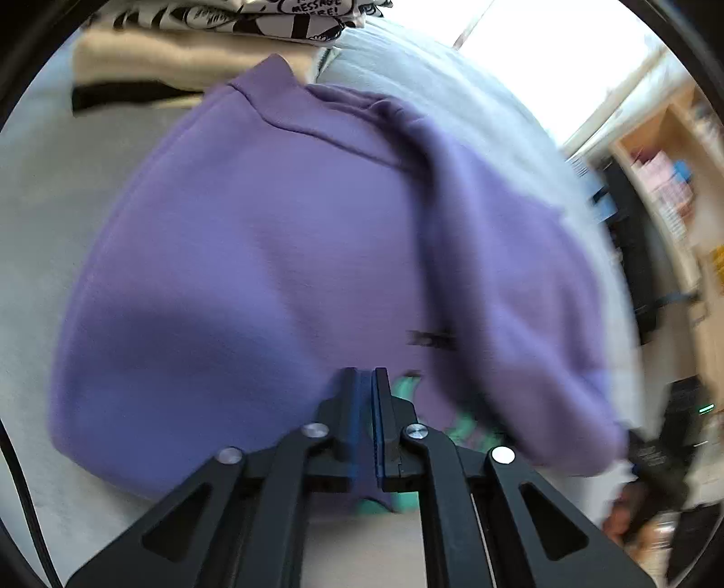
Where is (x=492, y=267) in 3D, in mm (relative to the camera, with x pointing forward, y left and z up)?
(142, -74, 22)

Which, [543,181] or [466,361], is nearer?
[466,361]

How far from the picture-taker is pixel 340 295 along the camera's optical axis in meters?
0.134

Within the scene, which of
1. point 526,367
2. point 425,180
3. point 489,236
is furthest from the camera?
point 425,180

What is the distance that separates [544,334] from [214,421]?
19.0cm

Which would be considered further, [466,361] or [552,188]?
[552,188]

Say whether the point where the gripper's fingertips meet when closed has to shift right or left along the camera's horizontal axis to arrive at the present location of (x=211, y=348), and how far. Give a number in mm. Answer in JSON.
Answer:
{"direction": "left", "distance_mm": 62}

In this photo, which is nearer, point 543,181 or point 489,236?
point 489,236

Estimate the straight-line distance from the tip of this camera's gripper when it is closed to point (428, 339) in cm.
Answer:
4.3

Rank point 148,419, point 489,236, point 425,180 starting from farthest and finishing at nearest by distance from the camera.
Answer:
point 425,180
point 489,236
point 148,419

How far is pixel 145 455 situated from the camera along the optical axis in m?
0.078

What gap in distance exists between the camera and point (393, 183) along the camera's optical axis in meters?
0.172

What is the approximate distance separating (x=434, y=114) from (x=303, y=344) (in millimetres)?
399

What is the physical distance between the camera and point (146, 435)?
0.081 meters

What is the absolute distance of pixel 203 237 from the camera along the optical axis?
115 millimetres

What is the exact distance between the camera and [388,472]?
0.065m

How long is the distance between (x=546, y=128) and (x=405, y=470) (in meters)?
1.461

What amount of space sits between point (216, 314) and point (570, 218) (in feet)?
2.254

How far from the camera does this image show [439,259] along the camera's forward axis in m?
0.151

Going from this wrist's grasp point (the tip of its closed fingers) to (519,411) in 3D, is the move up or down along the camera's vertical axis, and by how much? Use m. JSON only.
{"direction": "down", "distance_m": 0.023}

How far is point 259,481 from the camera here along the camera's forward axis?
0.197 feet

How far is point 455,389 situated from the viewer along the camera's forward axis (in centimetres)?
14.2

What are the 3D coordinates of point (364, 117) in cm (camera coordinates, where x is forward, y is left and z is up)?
(19.1, -0.3, 15.6)

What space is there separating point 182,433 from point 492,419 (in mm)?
162

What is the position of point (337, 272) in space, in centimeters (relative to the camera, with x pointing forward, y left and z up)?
(13.7, 1.1, 1.7)

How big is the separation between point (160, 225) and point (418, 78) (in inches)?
20.18

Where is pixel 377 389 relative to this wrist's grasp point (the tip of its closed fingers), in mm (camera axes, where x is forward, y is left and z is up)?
(-28, -7, 4)
